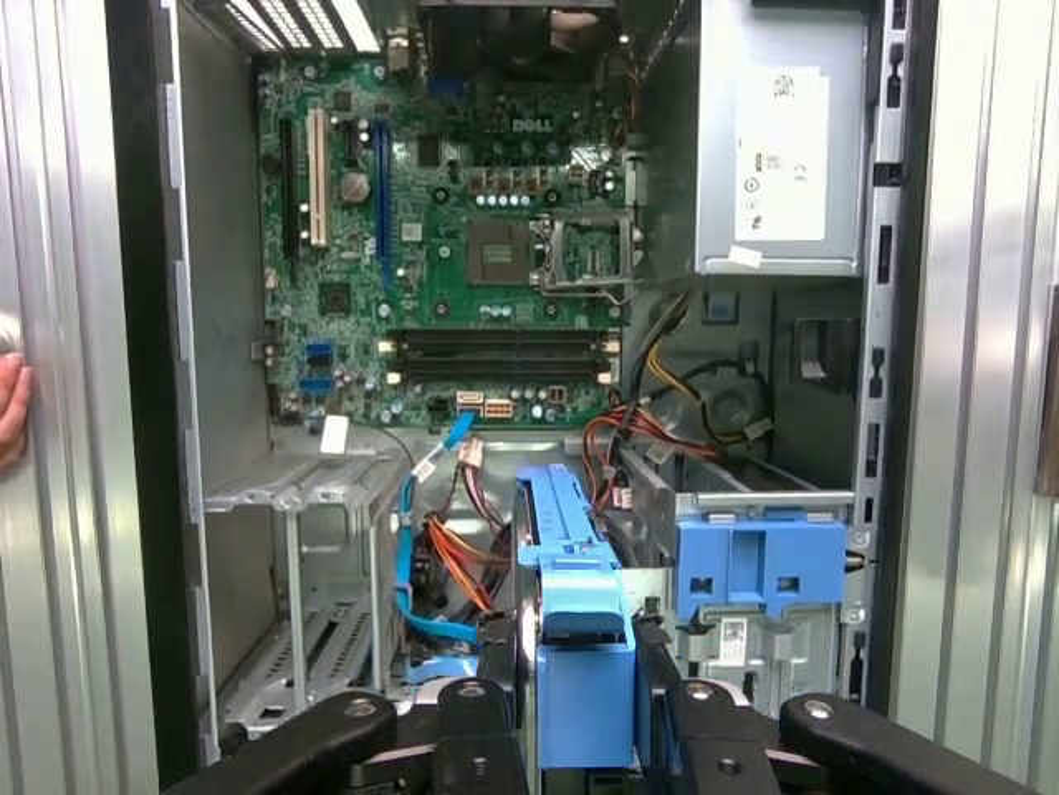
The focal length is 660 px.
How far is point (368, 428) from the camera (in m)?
0.453
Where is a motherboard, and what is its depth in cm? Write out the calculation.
Position in the image: (450, 232)
Edge pixels: (263, 240), (637, 245)
Apparent span = sqrt((637 - 263)**2 + (245 - 240)**2) = 374 px
Physical span ~ 24.7 cm
Depth = focal length * physical span / apparent span = 660 * 24.7 / 374 = 43.6 cm
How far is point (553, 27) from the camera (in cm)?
31.3
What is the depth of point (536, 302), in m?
0.445
